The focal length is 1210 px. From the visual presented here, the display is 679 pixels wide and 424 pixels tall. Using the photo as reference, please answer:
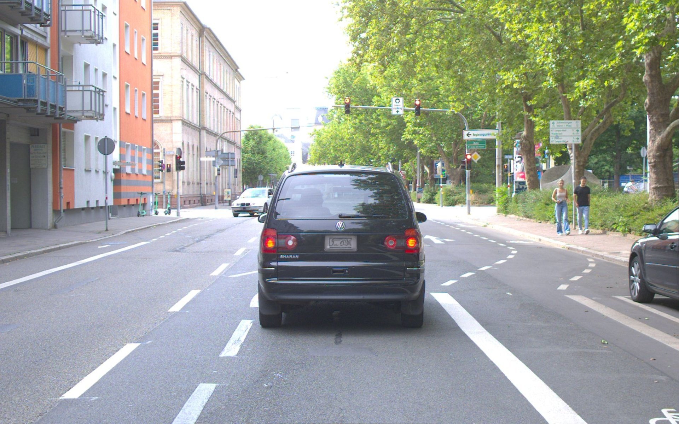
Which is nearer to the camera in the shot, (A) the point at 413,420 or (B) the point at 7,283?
(A) the point at 413,420

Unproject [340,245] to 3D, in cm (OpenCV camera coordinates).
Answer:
(3, 37, 1195)

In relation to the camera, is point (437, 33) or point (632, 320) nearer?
point (632, 320)

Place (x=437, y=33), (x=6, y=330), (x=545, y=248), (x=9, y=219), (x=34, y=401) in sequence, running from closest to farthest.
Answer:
(x=34, y=401) < (x=6, y=330) < (x=545, y=248) < (x=9, y=219) < (x=437, y=33)

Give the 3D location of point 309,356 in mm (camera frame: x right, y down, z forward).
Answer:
(-245, 1314, 10777)

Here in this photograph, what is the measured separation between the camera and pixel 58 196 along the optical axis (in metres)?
40.5

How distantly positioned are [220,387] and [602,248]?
68.3 feet

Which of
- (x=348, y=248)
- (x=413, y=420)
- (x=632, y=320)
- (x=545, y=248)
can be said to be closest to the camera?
(x=413, y=420)

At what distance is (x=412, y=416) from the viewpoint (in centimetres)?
800

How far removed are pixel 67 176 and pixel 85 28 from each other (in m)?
5.11

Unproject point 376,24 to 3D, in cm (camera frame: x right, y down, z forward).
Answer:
(174, -809, 5382)

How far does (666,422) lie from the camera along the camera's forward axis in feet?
26.2

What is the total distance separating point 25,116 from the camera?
118 ft

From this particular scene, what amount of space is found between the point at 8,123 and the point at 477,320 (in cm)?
2446

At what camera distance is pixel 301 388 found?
915 centimetres

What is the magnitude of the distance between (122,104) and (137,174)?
487 cm

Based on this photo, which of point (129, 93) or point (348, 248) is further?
point (129, 93)

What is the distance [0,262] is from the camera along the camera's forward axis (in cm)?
2479

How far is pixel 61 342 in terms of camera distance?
12.0 metres

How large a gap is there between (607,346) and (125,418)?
5505 mm

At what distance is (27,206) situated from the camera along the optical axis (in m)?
40.7

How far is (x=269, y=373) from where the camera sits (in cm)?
979

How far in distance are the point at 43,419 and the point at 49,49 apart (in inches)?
1305
